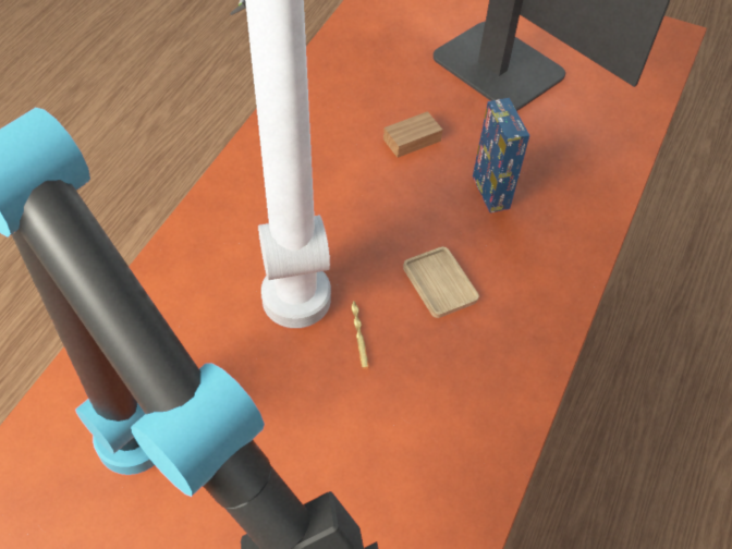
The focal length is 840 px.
<question>How much distance lies between the tray at (440, 282) and pixel (504, 75), point to point?
(A) 0.24 meters
(B) 0.51 meters</question>
<answer>B</answer>
<question>I need to know: is pixel (507, 23) nearer the camera than pixel (653, 243) is?
(A) No
(B) Yes</question>
<answer>B</answer>
<question>what depth is the tray at (440, 282) at
(A) 6.26 meters
(B) 2.90 meters
(C) 1.34 meters
(D) 13.52 meters</question>
<answer>C</answer>
<question>Let me know the depth of the monitor at (572, 22).
(A) 0.73 meters
(B) 2.90 meters
(C) 1.45 meters</question>
<answer>C</answer>
<question>Which one is farther, camera-wise: pixel (339, 117) or the box at (500, 155)?
(A) the box at (500, 155)
(B) pixel (339, 117)</question>
<answer>B</answer>
<question>Can you tell how far the block at (412, 134) is from the camera?
(A) 1.50 meters
(B) 2.39 meters</question>
<answer>A</answer>
<question>What's the distance from my viewpoint to pixel (504, 75)?
(A) 2.50 meters
(B) 3.85 meters
(C) 1.63 meters
(D) 5.93 meters</question>
<answer>C</answer>
<question>depth of pixel (315, 44)
(A) 1.68 meters
(B) 2.93 meters
(C) 5.10 meters
(D) 8.88 meters</question>
<answer>A</answer>
